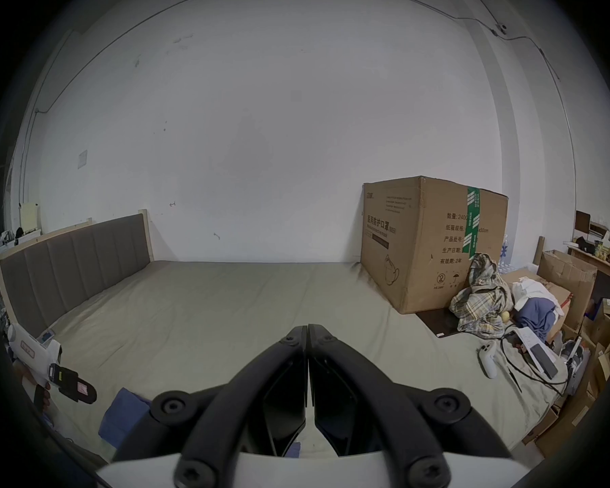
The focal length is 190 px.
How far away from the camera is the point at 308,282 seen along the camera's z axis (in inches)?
35.64

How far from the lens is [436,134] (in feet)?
3.227

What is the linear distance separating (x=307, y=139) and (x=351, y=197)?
43.5cm

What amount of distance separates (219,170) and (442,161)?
4.878 feet

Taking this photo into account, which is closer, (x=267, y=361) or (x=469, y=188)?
(x=267, y=361)

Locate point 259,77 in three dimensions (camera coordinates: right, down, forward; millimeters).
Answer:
(-298, -1056, 900)

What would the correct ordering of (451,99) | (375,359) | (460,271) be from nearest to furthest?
(375,359) < (460,271) < (451,99)

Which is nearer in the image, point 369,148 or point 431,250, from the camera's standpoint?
point 431,250

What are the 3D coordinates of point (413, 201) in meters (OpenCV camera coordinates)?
(0.362, -0.144, 0.570)

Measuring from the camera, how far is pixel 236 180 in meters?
1.075

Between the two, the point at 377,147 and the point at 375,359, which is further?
the point at 377,147

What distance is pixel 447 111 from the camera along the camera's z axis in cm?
92.8

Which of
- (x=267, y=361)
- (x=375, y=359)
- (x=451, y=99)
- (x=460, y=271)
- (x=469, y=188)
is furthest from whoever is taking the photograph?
(x=451, y=99)

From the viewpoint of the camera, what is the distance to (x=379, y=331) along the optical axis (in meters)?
0.545

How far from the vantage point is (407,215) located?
0.613 metres

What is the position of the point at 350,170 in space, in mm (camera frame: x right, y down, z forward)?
(270, -436, 1069)

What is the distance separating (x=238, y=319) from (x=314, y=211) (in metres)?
0.749

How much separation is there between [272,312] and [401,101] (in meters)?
1.426

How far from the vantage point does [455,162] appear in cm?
103.0

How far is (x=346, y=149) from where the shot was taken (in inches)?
40.79

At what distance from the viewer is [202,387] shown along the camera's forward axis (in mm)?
326

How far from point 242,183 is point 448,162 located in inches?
55.54

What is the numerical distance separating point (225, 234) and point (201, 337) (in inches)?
30.18
